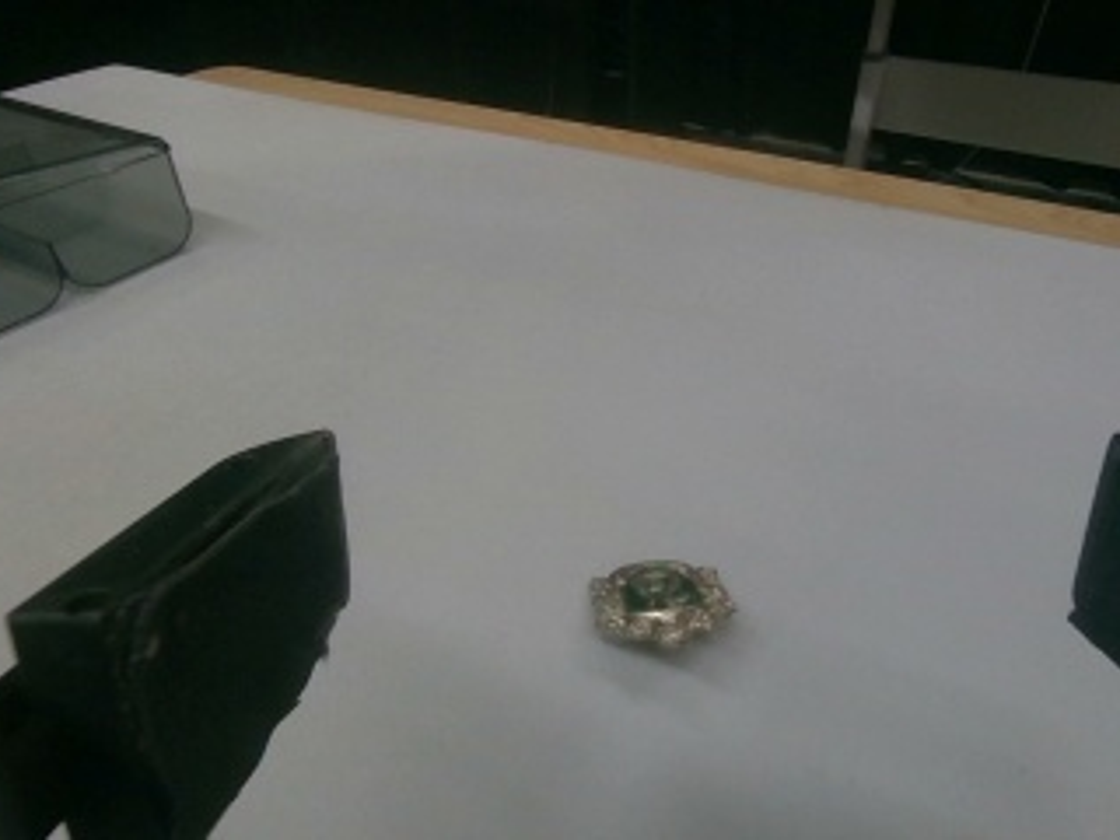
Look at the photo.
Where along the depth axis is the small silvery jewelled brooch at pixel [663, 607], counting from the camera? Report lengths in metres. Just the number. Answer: 0.180
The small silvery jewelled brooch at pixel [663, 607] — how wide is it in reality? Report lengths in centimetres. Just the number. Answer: 3.5
